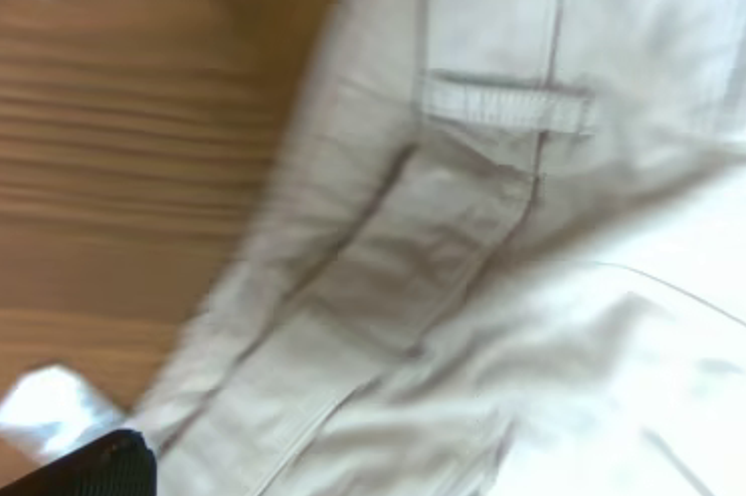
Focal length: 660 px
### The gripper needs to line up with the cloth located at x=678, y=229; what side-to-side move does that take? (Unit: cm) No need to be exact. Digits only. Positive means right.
7

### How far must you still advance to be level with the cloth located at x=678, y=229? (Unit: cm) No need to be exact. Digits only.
13

